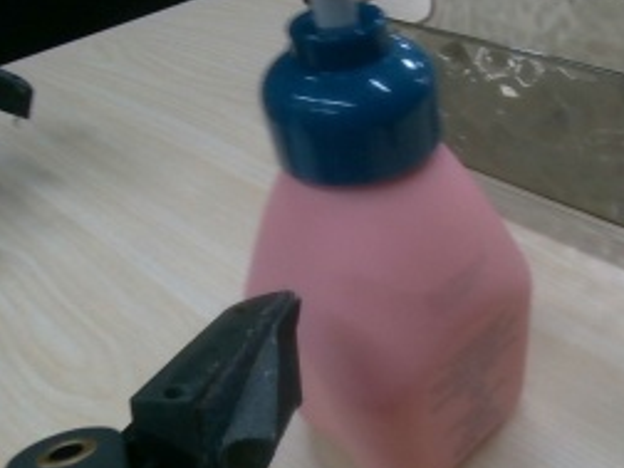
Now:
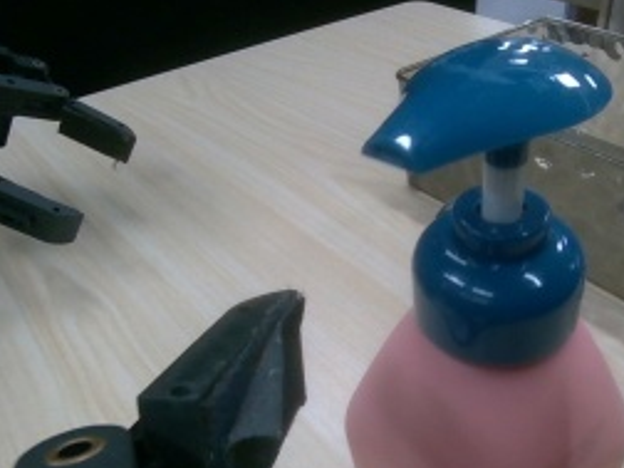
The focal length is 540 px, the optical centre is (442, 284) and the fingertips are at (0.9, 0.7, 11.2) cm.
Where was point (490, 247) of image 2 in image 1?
[330, 52]
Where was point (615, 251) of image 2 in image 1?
[540, 155]
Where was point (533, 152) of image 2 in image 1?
[446, 54]
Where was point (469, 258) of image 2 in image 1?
[314, 72]
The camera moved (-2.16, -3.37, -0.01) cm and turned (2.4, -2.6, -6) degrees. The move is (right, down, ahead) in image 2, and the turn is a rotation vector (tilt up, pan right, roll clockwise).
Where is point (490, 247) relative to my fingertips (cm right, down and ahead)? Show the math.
Same point in image 1: (330, 52)
Lens distortion: small
Without the rotation = (330, 52) rotated by (-2.4, 2.6, 6) degrees = (380, 71)
Disparity in y = 71 - 247 = -176 px
Pixels from centre = 71 - 284 = -213 px
Depth = (focal length * move down - pixels from centre * move ahead) / disparity = (540 * (-3.37) - (-213) * (-0.01)) / (-176) = (-1819.8 - 2.13) / (-176) = -1821.93 / (-176) = 10.4 cm
Right of the camera = (x - centre x) * depth / focal length = (490 - 442) * 10.4 / 540 = 0.9 cm
Down from the camera = (y - centre y) * depth / focal length = (247 - 284) * 10.4 / 540 = -0.7 cm
Offset = (right, down, depth) - fingertips = (0.9, -0.7, 10.4) - (0.9, 0.7, 11.2) = (0.0, -1.4, -0.8) cm
Would closing now pinch that exact spot? maybe
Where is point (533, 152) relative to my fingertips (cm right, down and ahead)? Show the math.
Same point in image 1: (446, 54)
Lens distortion: small
Without the rotation = (446, 54) rotated by (-2.4, 2.6, 6) degrees = (493, 83)
Disparity in y = 83 - 152 = -69 px
Pixels from centre = 83 - 284 = -201 px
Depth = (focal length * move down - pixels from centre * move ahead) / disparity = (540 * (-3.37) - (-201) * (-0.01)) / (-69) = (-1819.8 - 2.01) / (-69) = -1821.81 / (-69) = 26.4 cm
Right of the camera = (x - centre x) * depth / focal length = (533 - 442) * 26.4 / 540 = 4.4 cm
Down from the camera = (y - centre y) * depth / focal length = (152 - 284) * 26.4 / 540 = -6.5 cm
Offset = (right, down, depth) - fingertips = (4.4, -6.5, 26.4) - (0.9, 0.7, 11.2) = (3.5, -7.2, 15.2) cm
Would closing now pinch that exact spot? no
